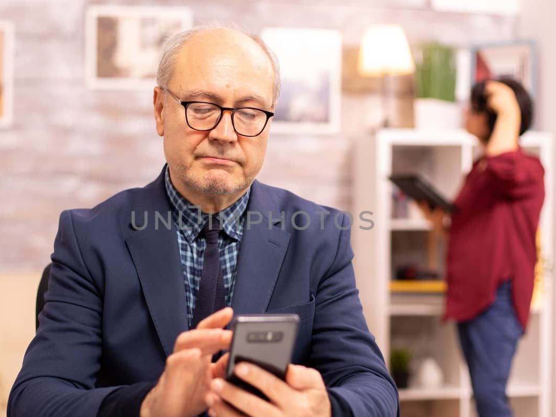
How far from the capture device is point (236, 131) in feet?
4.89

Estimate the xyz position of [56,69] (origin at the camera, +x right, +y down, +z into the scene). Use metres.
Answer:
(-1.05, -0.66, 3.71)

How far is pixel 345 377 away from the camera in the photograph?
135 cm

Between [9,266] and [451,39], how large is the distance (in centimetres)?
247

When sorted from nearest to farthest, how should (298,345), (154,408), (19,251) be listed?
(154,408)
(298,345)
(19,251)

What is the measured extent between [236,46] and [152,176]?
2337 millimetres

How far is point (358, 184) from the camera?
390 cm

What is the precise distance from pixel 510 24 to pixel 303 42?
113cm

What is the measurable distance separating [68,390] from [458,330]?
2.26 metres

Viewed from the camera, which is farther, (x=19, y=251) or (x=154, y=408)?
(x=19, y=251)

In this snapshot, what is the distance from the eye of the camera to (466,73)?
4.12 meters

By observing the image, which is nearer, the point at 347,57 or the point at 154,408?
the point at 154,408

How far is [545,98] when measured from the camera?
397 centimetres

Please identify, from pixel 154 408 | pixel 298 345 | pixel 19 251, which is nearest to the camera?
pixel 154 408

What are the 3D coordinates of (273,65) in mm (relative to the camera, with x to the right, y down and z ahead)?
(-10, -281, 1556)

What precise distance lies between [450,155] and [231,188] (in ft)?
8.34

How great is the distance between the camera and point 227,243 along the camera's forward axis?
153cm

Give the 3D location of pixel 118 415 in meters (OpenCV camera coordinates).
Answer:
(-0.22, 0.28, 1.06)

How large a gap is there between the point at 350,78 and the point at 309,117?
0.30 metres

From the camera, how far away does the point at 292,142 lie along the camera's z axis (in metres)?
3.92

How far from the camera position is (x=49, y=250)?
3.71 meters

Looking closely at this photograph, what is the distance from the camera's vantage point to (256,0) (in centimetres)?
390
